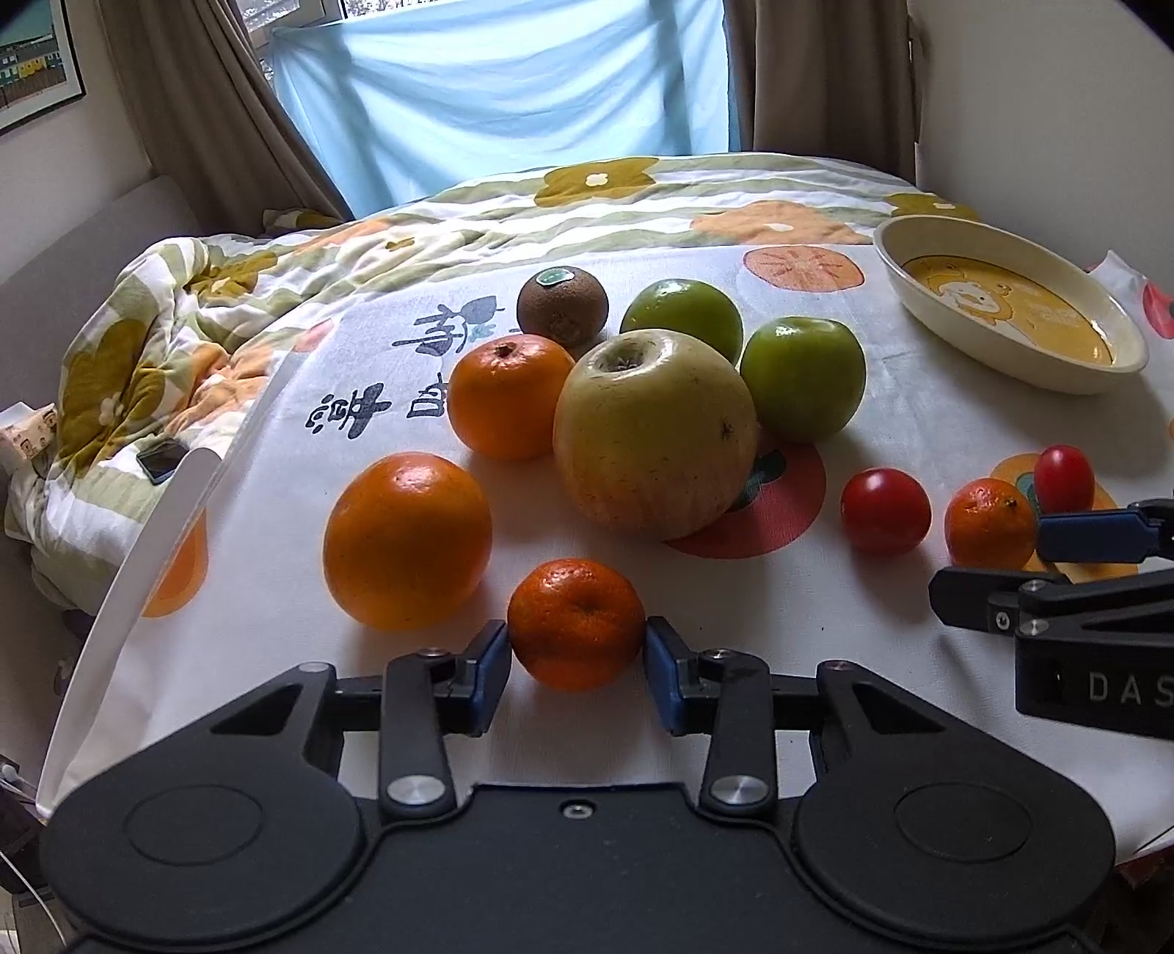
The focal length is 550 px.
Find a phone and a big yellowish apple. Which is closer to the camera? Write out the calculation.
Phone: pixel (161, 459), depth ≈ 64.6 cm
Big yellowish apple: pixel (654, 419), depth ≈ 15.8 cm
Depths: 15.8 < 64.6
Answer: big yellowish apple
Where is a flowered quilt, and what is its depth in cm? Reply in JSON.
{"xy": [197, 323], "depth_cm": 81.5}
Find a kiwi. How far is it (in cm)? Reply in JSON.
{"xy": [564, 299], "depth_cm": 26.0}
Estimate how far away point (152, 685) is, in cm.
17.1
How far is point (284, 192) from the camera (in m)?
1.303
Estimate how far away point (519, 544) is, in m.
0.201
